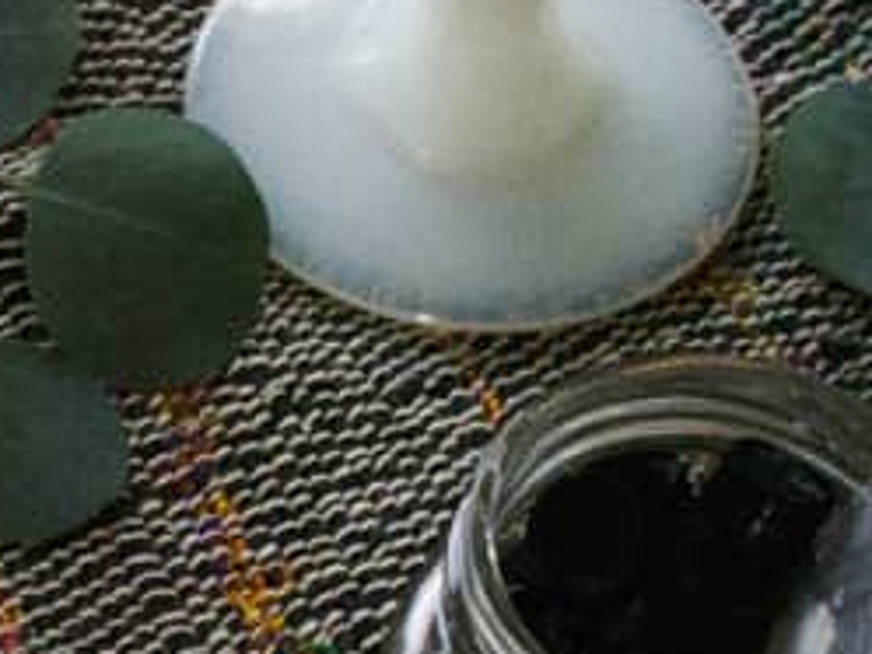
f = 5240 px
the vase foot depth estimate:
747 mm
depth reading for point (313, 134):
758 mm
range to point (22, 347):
737 mm
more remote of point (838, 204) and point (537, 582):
point (838, 204)
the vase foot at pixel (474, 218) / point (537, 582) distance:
118 mm
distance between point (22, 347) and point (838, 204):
121 mm
